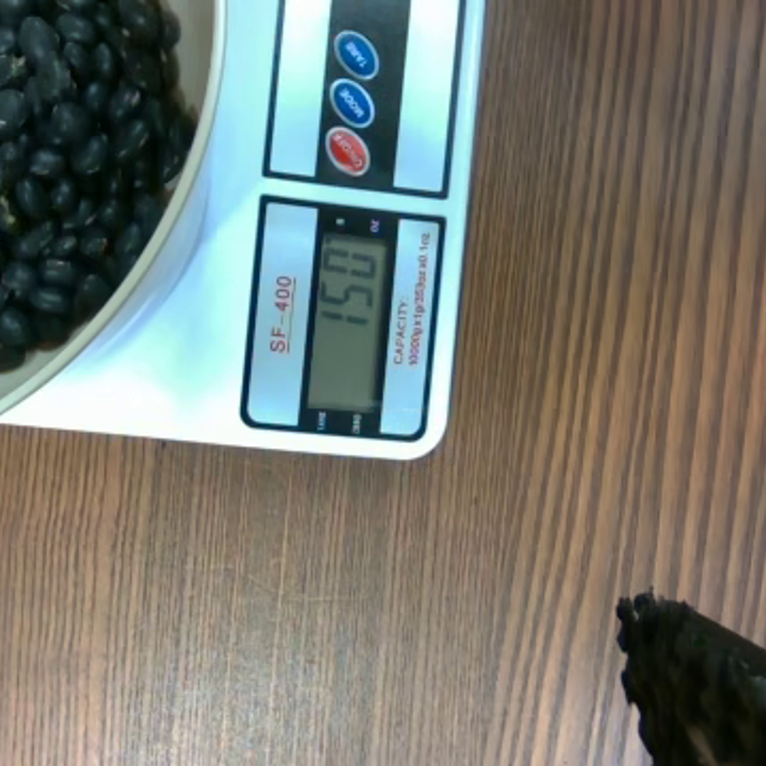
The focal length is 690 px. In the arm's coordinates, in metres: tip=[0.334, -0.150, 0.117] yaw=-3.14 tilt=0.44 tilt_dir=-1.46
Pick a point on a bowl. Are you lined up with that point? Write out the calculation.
Bowl: pixel (73, 350)
Going straight down, the gripper lands at: (339, 485)
Offset right in the picture ≈ -0.044 m
Offset up in the picture ≈ 0.040 m
Picture right, in the arm's axes = (cos(yaw), sin(yaw)) = (cos(-3.14), sin(-3.14)) = (-1.000, -0.002)
Picture up, in the arm's axes = (-sin(yaw), cos(yaw)) = (0.002, -1.000)
Move = offset right * picture right + offset up * picture up = -0.044 * (-1.000, -0.002) + 0.040 * (0.002, -1.000) = (0.044, -0.040) m
New position = tip + move = (0.334, -0.150) + (0.044, -0.040) = (0.378, -0.190) m
Length of the move = sqrt(0.044^2 + (-0.040)^2) = 0.059 m
Lined up (within 0.02 m)? 0.059 >= 0.02, so no
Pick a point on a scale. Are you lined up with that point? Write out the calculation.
Scale: pixel (362, 298)
Going straight down, the gripper lands at: (339, 485)
Offset right in the picture ≈ 0.006 m
Offset up in the picture ≈ 0.058 m
Picture right, in the arm's axes = (cos(yaw), sin(yaw)) = (cos(-3.14), sin(-3.14)) = (-1.000, -0.002)
Picture up, in the arm's axes = (-sin(yaw), cos(yaw)) = (0.002, -1.000)
Move = offset right * picture right + offset up * picture up = 0.006 * (-1.000, -0.002) + 0.058 * (0.002, -1.000) = (-0.006, -0.058) m
New position = tip + move = (0.334, -0.150) + (-0.006, -0.058) = (0.328, -0.208) m
Length of the move = sqrt((-0.006)^2 + (-0.058)^2) = 0.058 m
Lined up (within 0.02 m)? 0.058 >= 0.02, so no
